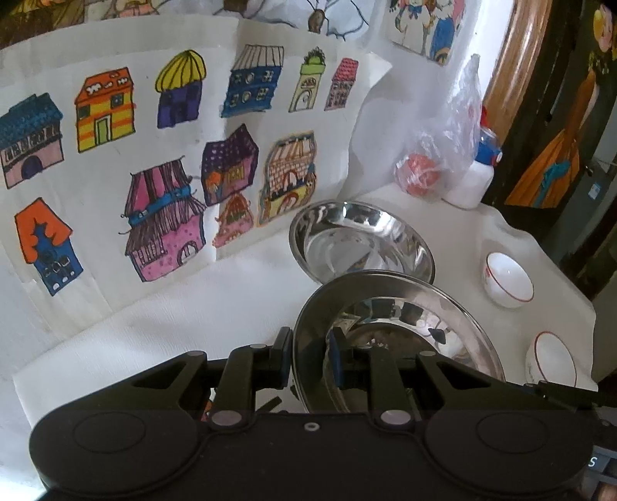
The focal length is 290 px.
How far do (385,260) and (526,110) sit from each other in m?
0.625

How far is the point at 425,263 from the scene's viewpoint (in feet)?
1.006

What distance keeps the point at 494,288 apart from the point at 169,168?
36.7 centimetres

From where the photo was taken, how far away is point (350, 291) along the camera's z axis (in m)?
0.179

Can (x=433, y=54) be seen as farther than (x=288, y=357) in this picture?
Yes

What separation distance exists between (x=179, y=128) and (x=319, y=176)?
19.0 centimetres

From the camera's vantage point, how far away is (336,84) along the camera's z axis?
0.832 feet

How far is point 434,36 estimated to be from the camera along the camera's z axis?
11.86 inches

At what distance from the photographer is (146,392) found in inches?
2.55

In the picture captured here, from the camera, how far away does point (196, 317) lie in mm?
236

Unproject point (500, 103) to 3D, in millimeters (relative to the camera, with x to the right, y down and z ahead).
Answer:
(376, -321, 413)

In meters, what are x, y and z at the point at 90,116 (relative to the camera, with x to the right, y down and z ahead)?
(-0.130, -0.088, 0.115)

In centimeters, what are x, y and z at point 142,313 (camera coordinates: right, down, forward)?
(-15.1, 4.3, 22.3)

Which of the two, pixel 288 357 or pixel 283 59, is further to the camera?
pixel 283 59

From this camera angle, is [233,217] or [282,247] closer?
[233,217]

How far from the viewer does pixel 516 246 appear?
435mm

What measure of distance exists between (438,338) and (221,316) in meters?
0.178

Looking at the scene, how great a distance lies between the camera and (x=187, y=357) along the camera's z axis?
0.088 m

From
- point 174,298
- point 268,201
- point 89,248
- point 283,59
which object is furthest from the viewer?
point 268,201

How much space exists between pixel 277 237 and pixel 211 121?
162mm

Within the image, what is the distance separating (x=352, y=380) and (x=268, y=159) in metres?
0.223

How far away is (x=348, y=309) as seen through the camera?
0.175 m

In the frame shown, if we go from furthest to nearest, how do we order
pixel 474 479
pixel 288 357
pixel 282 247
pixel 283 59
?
pixel 282 247 → pixel 283 59 → pixel 288 357 → pixel 474 479
